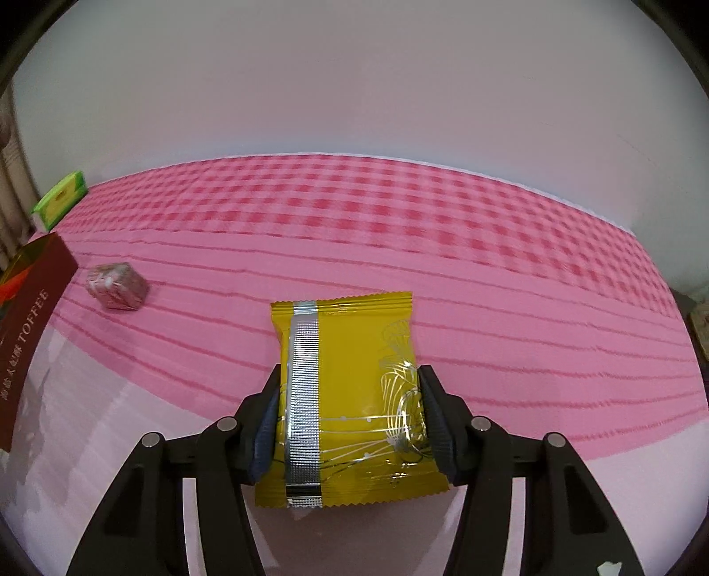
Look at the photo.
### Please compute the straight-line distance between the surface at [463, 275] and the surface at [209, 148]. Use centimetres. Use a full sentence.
The direct distance between the surface at [463, 275] and the surface at [209, 148] works out to 35.9 centimeters.

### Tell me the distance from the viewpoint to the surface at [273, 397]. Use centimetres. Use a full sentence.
The estimated depth of the surface at [273, 397] from the camera is 9.0 centimeters.

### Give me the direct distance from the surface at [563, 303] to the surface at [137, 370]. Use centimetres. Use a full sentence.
The straight-line distance between the surface at [563, 303] and the surface at [137, 370] is 27.9 centimeters.

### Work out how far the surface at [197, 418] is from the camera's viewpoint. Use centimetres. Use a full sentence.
Relative to the camera, the surface at [197, 418] sits at a depth of 10.6 centimeters.

